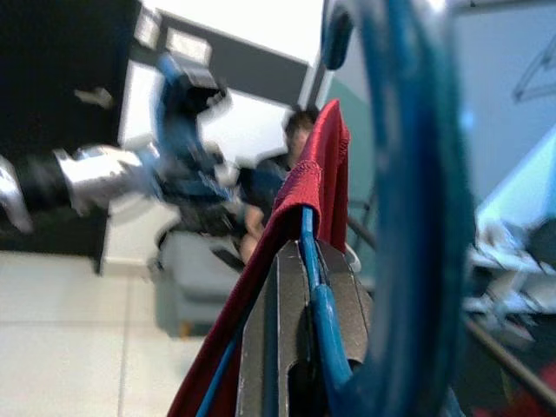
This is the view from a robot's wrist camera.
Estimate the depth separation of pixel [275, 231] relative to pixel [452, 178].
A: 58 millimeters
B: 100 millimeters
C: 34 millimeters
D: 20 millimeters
A
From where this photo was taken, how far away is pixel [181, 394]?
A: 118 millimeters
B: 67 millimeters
A
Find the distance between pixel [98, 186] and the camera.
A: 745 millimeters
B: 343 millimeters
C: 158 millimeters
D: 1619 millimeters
B
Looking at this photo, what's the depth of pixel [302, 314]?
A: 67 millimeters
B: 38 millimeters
A
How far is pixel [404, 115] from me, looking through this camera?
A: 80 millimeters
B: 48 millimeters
B
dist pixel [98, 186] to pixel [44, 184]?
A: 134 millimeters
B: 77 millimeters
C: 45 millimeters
C
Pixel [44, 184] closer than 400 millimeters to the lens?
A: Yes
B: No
A
